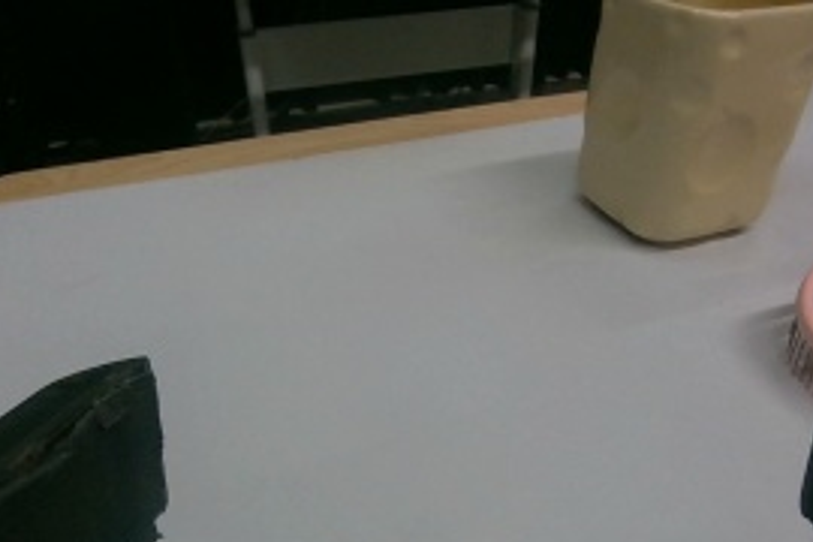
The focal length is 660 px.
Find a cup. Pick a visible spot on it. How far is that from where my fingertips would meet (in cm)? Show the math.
Where the fingertips would meet: pixel (477, 405), depth ≈ 11.4 cm
Cup: pixel (706, 64), depth ≈ 27.5 cm
Ahead = object depth - fingertip depth = 27.5 - 11.4 = 16.1 cm
Right of the fingertips ≈ 11.1 cm
Down from the fingertips ≈ -13.3 cm
Straight-line distance = √(ahead² + right² + down²) = √(16.1² + 11.1² + (-13.3)²) = 23.6 cm
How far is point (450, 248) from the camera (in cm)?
33.7
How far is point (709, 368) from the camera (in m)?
0.27
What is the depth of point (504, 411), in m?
0.25
